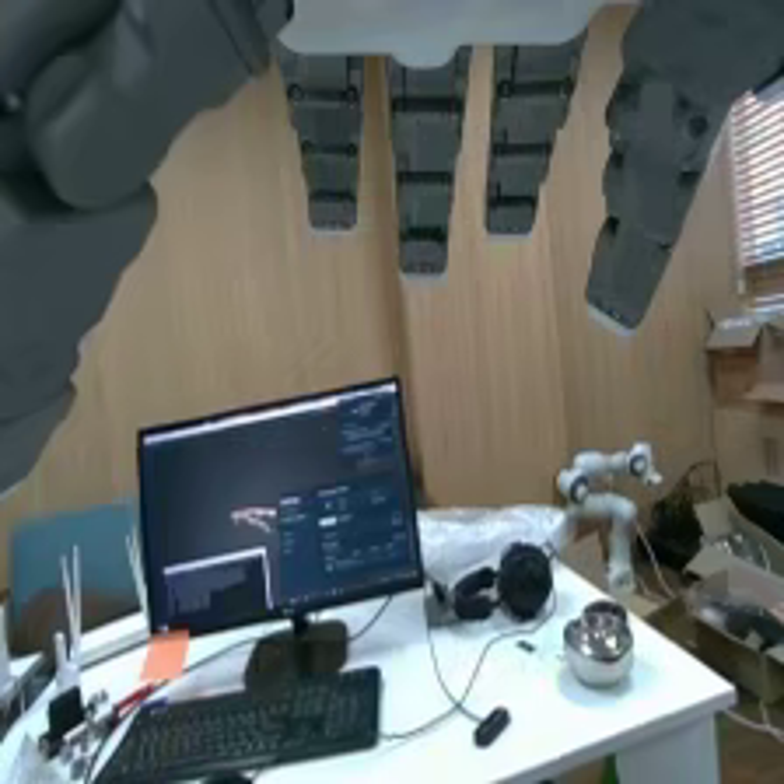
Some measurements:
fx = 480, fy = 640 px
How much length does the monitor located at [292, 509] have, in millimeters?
Around 543 mm long.
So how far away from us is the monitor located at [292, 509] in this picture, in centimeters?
It's roughly 96.6 cm from the lens.
